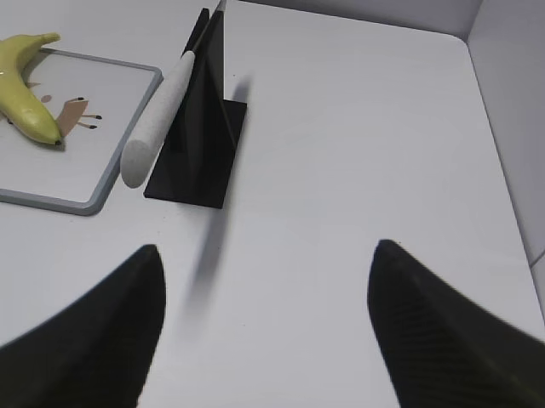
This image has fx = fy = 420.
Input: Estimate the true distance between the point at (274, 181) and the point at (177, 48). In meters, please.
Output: Around 0.25 meters
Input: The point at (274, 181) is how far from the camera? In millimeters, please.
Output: Around 441 millimeters
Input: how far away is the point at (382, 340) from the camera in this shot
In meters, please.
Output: Around 0.11 meters
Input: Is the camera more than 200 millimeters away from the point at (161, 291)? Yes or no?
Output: No
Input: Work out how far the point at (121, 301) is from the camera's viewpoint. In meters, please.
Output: Around 0.09 meters
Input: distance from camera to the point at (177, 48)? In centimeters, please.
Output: Around 56 centimeters
